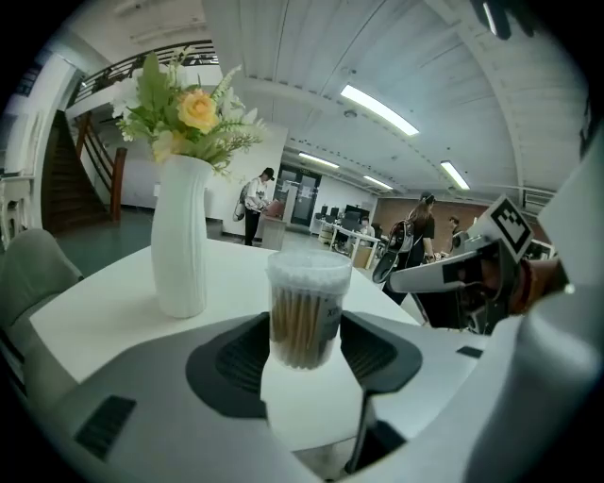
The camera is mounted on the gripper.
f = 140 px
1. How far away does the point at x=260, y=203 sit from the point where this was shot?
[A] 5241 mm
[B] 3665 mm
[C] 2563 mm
C
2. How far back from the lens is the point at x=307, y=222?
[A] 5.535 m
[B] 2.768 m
A
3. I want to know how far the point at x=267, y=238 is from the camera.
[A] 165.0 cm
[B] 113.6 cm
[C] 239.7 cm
C
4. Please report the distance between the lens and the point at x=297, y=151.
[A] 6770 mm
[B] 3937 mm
B
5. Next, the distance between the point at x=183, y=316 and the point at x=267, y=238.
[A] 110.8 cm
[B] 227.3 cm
B
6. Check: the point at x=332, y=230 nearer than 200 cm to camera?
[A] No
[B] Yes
A
